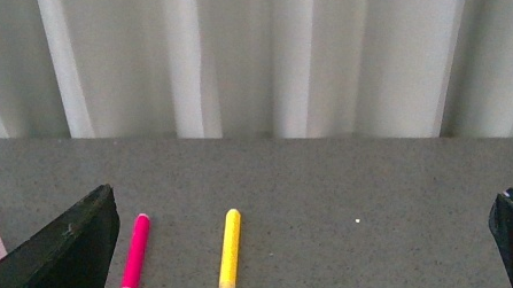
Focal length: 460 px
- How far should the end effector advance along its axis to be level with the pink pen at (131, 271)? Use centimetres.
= 21.3
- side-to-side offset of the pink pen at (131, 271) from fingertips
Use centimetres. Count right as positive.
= -12.9
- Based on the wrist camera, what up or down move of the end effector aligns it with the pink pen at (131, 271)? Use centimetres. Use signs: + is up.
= -28.5
